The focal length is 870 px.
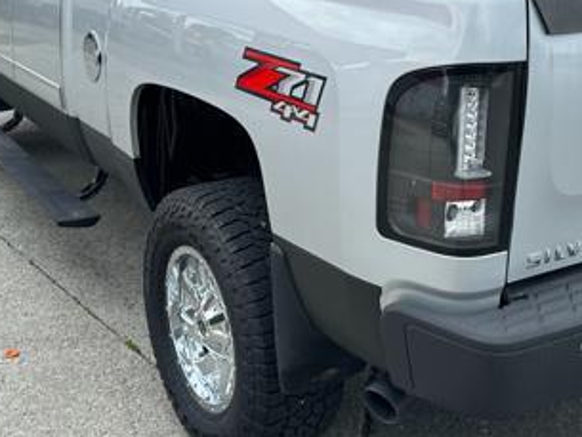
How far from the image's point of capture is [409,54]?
175 cm

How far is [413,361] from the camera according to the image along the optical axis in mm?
1876

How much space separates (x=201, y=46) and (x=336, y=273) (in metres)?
0.83

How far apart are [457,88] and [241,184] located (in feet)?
3.37

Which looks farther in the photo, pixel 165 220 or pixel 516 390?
pixel 165 220

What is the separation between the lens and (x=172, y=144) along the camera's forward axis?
3049 millimetres

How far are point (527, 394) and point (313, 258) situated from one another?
1.95 ft

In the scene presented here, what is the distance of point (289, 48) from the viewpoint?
2.08 m

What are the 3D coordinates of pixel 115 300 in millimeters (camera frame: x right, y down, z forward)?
(-754, 348, 3908)

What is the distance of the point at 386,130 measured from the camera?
182 cm

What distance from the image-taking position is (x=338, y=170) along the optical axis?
1937mm

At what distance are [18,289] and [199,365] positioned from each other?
1.48 m

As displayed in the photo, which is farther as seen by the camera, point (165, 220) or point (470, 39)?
point (165, 220)

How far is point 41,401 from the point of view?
3.14 m

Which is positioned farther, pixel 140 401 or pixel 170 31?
pixel 140 401

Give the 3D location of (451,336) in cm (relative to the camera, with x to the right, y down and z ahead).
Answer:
(33, 24, 179)

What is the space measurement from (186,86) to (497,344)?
126cm

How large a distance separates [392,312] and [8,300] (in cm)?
249

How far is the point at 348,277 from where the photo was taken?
2.01 m

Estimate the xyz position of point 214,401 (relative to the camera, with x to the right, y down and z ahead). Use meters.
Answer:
(-0.23, 0.56, 2.77)

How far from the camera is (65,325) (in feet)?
12.1

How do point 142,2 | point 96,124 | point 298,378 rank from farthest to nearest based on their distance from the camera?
1. point 96,124
2. point 142,2
3. point 298,378

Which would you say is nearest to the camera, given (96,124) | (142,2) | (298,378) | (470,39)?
(470,39)
